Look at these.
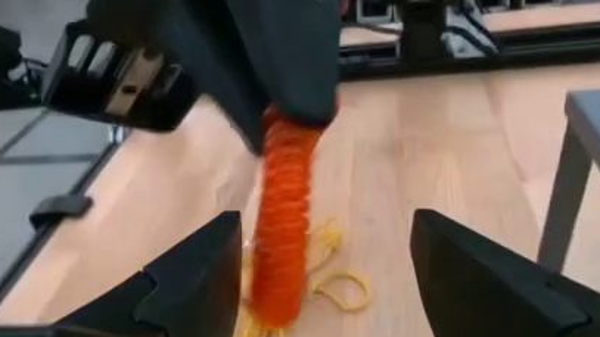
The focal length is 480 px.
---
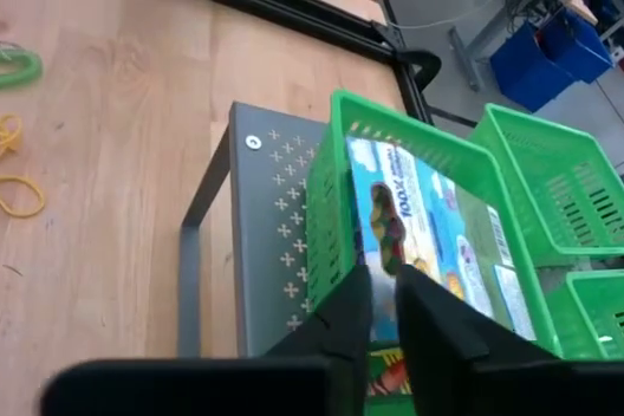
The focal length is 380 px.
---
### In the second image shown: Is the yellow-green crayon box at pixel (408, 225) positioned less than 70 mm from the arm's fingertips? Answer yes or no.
Yes

